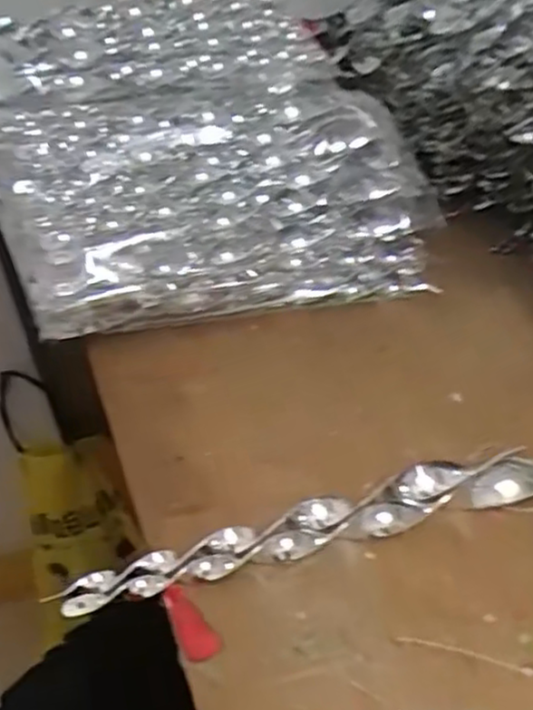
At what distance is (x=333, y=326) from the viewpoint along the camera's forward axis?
0.54 metres

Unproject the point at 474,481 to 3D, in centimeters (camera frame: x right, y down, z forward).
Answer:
(12.1, 7.4, 41.4)

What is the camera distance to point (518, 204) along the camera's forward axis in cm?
59.9

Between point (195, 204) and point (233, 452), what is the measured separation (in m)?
0.17

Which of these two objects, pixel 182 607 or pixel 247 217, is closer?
pixel 182 607

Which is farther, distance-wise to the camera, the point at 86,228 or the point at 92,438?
the point at 92,438

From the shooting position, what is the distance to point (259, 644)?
35.6 centimetres

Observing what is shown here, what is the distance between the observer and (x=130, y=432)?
478 mm

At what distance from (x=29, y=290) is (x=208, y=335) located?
0.434 feet

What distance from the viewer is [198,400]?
19.50 inches

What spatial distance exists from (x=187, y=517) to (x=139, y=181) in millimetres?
233

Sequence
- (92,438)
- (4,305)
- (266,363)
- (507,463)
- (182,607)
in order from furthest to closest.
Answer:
(92,438), (4,305), (266,363), (507,463), (182,607)

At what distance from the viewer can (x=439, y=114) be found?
655mm

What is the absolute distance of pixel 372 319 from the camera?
539 mm

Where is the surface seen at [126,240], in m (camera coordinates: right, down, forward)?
(-0.092, -0.075, 0.466)

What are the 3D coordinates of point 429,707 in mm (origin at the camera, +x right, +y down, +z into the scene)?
(78, 169, 335)

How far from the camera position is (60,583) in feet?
3.33

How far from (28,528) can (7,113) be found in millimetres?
632

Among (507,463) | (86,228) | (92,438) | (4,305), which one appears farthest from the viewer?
(92,438)

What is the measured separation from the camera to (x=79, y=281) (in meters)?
0.45

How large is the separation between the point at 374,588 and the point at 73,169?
342mm

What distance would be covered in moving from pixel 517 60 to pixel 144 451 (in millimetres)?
388
